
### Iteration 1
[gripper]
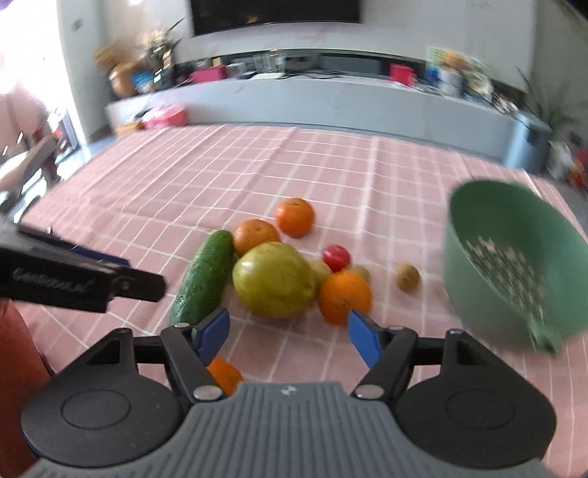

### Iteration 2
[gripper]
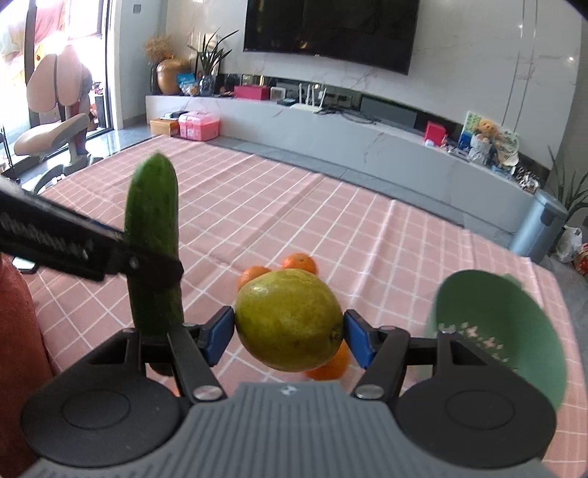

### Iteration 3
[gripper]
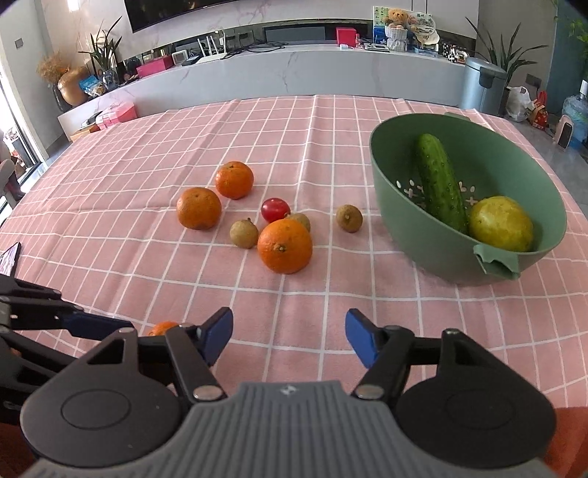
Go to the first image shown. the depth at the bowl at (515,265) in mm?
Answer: Approximately 241 millimetres.
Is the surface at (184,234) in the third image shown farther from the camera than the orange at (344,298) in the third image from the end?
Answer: Yes.

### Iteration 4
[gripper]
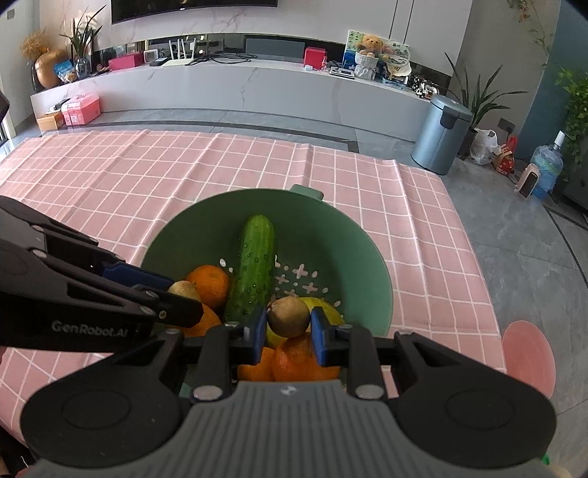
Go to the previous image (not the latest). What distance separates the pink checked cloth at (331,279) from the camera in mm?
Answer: Approximately 219 millimetres.

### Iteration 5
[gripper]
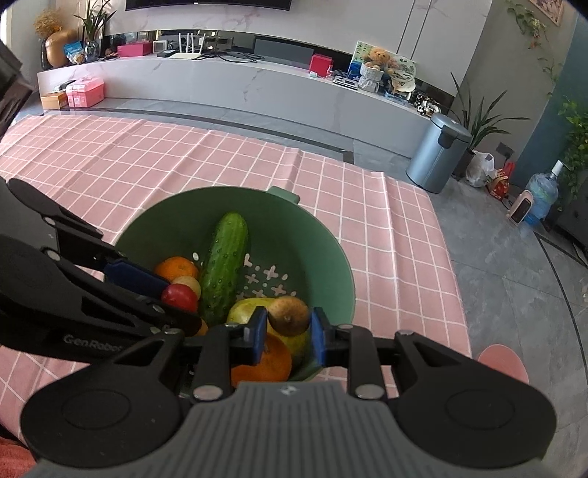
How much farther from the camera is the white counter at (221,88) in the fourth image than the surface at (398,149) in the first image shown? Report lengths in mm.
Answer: 941 millimetres.
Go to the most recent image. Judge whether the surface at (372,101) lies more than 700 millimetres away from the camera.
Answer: Yes.

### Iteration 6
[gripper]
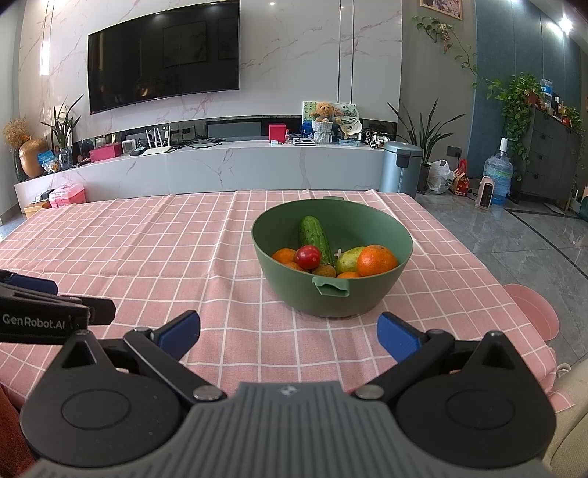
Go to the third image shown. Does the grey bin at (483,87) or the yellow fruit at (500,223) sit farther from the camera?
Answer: The grey bin.
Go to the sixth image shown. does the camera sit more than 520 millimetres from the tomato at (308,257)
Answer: No.
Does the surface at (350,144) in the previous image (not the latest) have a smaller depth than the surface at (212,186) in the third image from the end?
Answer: No.
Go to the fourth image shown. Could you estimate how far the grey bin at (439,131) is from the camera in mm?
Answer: Approximately 1125 millimetres.
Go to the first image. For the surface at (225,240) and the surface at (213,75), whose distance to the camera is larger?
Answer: The surface at (213,75).
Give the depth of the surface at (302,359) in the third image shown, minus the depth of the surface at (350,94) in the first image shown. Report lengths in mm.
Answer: -1206 millimetres.
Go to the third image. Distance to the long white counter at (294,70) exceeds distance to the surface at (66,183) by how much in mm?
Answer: Approximately 949 millimetres.
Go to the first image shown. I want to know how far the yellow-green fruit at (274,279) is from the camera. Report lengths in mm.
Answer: Approximately 194 millimetres.
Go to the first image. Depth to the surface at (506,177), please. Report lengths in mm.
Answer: Approximately 389 millimetres.
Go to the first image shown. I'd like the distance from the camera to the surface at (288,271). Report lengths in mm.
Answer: Approximately 196 millimetres.
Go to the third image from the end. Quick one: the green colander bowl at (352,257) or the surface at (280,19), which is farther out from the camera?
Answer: The surface at (280,19).
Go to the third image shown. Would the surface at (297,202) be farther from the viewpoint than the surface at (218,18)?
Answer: No.
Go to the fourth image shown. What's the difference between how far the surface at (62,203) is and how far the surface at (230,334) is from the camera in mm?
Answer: Approximately 230 millimetres.
